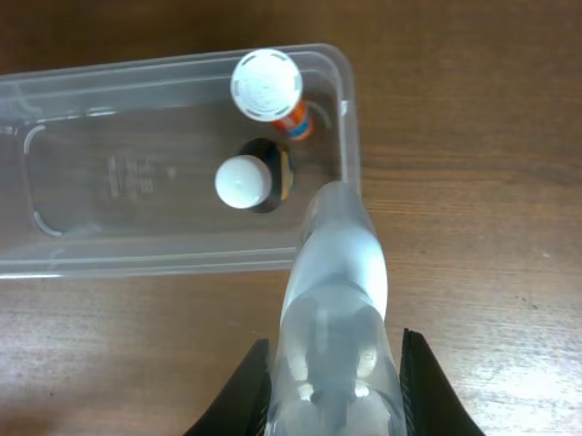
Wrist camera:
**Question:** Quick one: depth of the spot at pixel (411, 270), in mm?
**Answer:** About 334 mm.

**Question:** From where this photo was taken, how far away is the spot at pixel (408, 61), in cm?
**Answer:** About 31.3 cm.

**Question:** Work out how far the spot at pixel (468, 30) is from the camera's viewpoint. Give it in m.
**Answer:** About 0.303 m.

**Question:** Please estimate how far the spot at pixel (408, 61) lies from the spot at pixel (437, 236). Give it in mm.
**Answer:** About 147 mm.

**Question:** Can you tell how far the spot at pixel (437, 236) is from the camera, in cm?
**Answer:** About 32.6 cm.

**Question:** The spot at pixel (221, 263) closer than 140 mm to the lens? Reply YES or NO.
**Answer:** NO.

